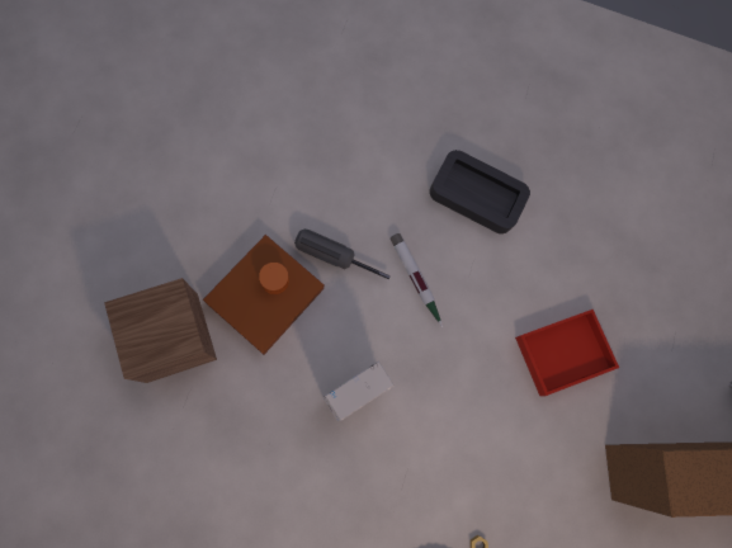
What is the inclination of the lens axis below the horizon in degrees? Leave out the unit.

75

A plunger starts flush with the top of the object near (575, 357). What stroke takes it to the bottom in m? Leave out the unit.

0.012

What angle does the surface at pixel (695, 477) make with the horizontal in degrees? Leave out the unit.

0

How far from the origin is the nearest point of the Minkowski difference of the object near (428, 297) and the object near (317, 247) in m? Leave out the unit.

0.017

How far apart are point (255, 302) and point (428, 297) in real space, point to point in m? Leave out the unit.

0.146

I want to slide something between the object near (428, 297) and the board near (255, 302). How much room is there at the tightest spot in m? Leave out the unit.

0.071

